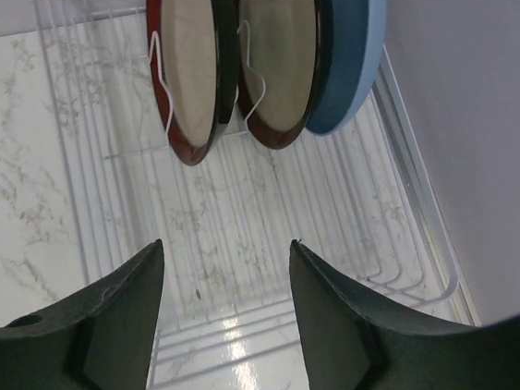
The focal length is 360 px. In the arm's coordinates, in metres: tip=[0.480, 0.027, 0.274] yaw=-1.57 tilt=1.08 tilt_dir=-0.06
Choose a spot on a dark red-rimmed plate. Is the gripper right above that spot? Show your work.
Dark red-rimmed plate: pixel (191, 11)
Going straight down, the gripper lands at: (199, 269)
Error right in the picture ~ -0.015 m
Error up in the picture ~ 0.209 m
Picture right, in the arm's axes = (cos(yaw), sin(yaw)) = (cos(-1.57), sin(-1.57)) = (0.001, -1.000)
Picture up, in the arm's axes = (-sin(yaw), cos(yaw)) = (1.000, 0.001)
Move = error right * picture right + error up * picture up = -0.015 * (0.001, -1.000) + 0.209 * (1.000, 0.001) = (0.209, 0.015) m
New position = tip + move = (0.480, 0.027) + (0.209, 0.015) = (0.689, 0.042) m
Length of the move = sqrt(0.209**2 + 0.015**2) = 0.210 m
Lined up (within 0.02 m)? 0.210 >= 0.02, so no
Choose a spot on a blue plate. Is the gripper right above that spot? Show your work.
Blue plate: pixel (354, 20)
Going straight down, the gripper lands at: (199, 269)
Error right in the picture ~ 0.104 m
Error up in the picture ~ 0.176 m
Picture right, in the arm's axes = (cos(yaw), sin(yaw)) = (cos(-1.57), sin(-1.57)) = (0.001, -1.000)
Picture up, in the arm's axes = (-sin(yaw), cos(yaw)) = (1.000, 0.001)
Move = error right * picture right + error up * picture up = 0.104 * (0.001, -1.000) + 0.176 * (1.000, 0.001) = (0.176, -0.104) m
New position = tip + move = (0.480, 0.027) + (0.176, -0.104) = (0.656, -0.077) m
Length of the move = sqrt(0.176**2 + (-0.104)**2) = 0.204 m
Lined up (within 0.02 m)? 0.204 >= 0.02, so no
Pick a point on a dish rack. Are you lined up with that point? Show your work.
Dish rack: pixel (226, 214)
Going straight down, the gripper lands at: (199, 269)
Error right in the picture ~ 0.030 m
Error up in the picture ~ 0.062 m
Picture right, in the arm's axes = (cos(yaw), sin(yaw)) = (cos(-1.57), sin(-1.57)) = (0.001, -1.000)
Picture up, in the arm's axes = (-sin(yaw), cos(yaw)) = (1.000, 0.001)
Move = error right * picture right + error up * picture up = 0.030 * (0.001, -1.000) + 0.062 * (1.000, 0.001) = (0.062, -0.030) m
New position = tip + move = (0.480, 0.027) + (0.062, -0.030) = (0.542, -0.003) m
Length of the move = sqrt(0.062**2 + (-0.030)**2) = 0.069 m
Lined up (within 0.02 m)? 0.069 >= 0.02, so no
